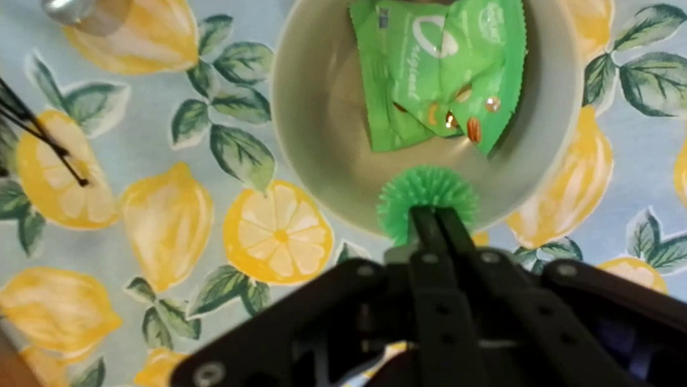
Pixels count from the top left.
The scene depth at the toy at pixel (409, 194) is 17.1 cm.
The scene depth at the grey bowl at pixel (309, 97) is 25.2 cm.
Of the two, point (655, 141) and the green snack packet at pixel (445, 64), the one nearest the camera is the green snack packet at pixel (445, 64).
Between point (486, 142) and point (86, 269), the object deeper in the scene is point (86, 269).
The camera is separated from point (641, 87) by 27.1 cm.
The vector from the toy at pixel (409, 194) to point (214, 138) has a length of 15.6 cm.
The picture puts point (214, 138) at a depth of 28.3 cm.
